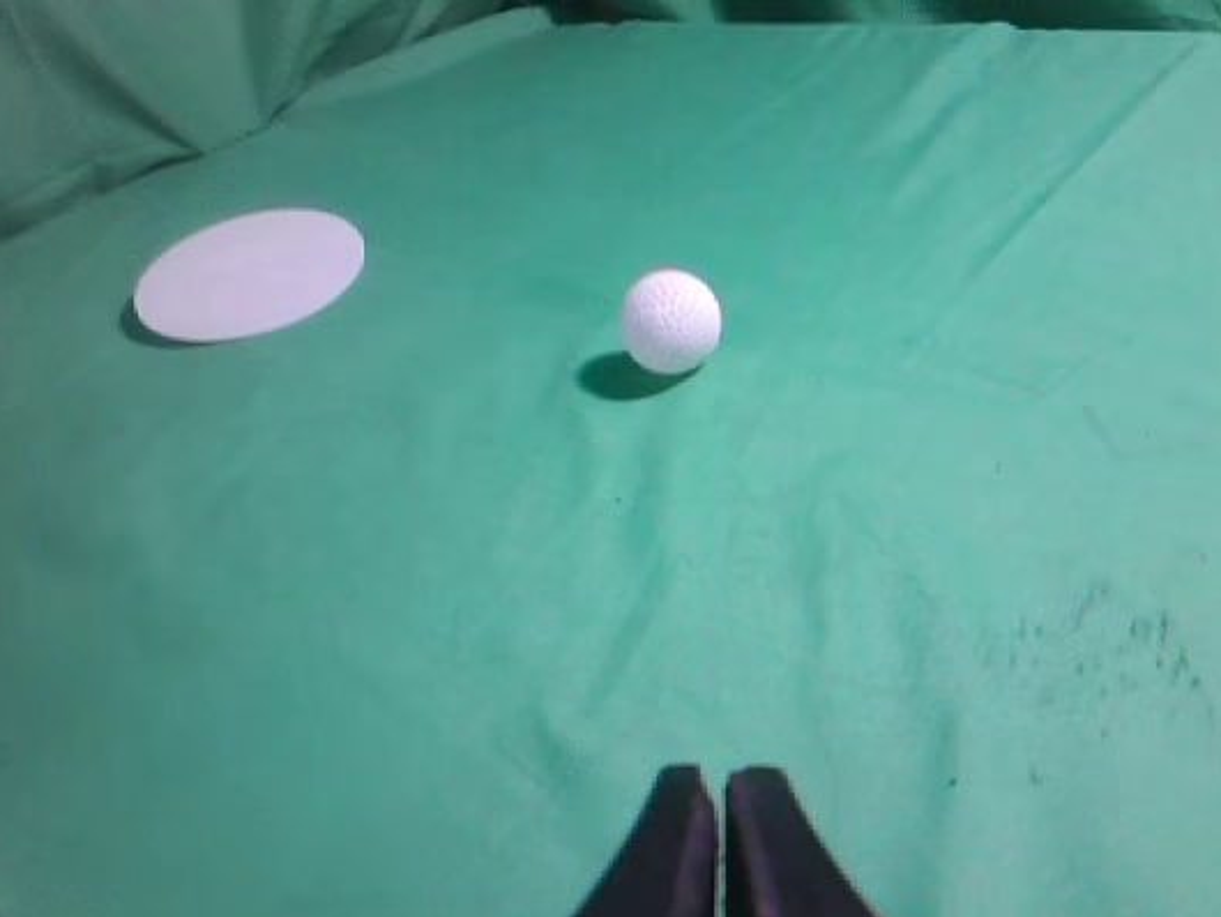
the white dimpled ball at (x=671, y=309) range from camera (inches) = 17.2
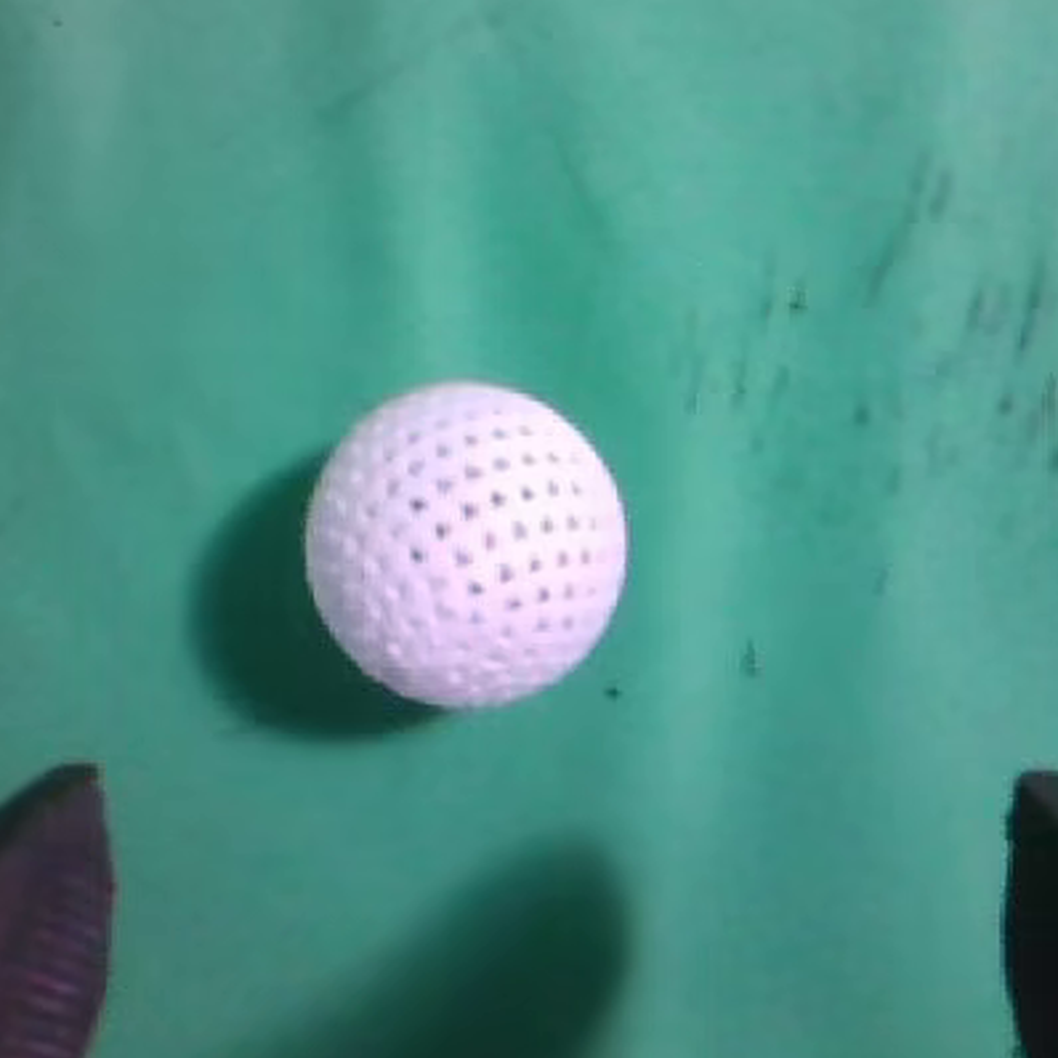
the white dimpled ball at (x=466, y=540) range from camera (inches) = 5.9
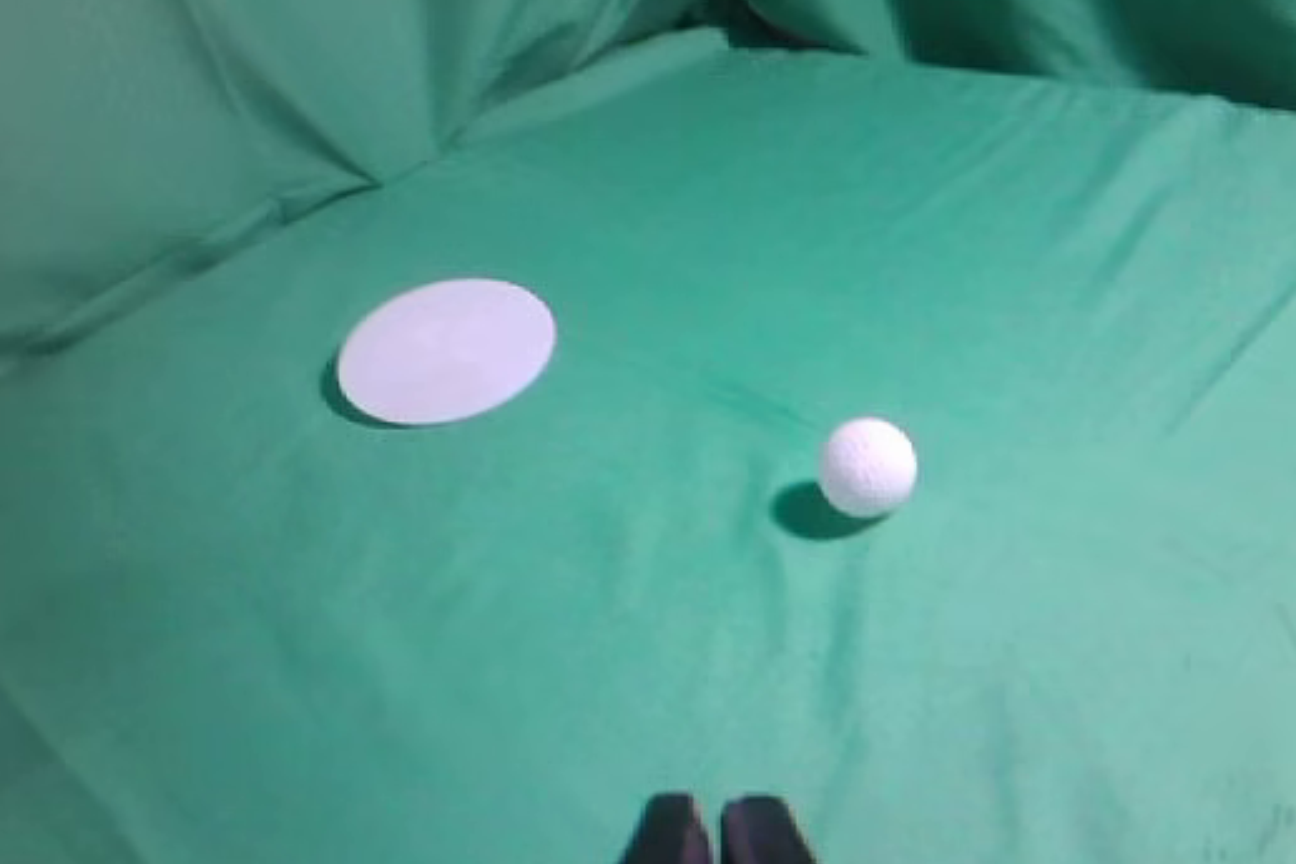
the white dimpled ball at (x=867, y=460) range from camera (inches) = 19.5
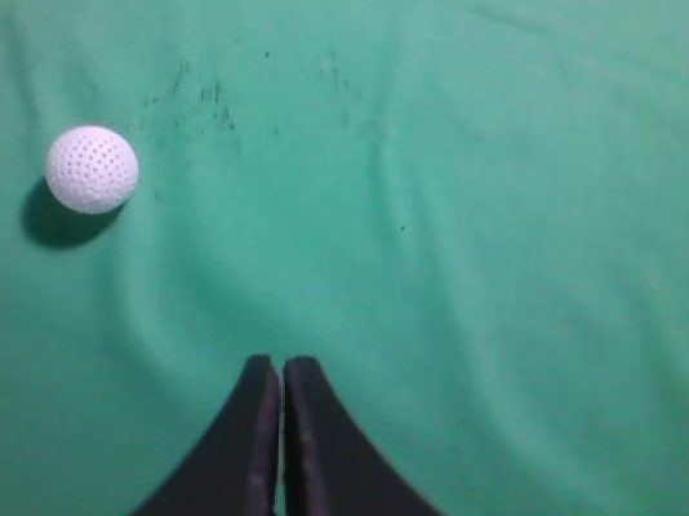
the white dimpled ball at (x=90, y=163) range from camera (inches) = 10.9
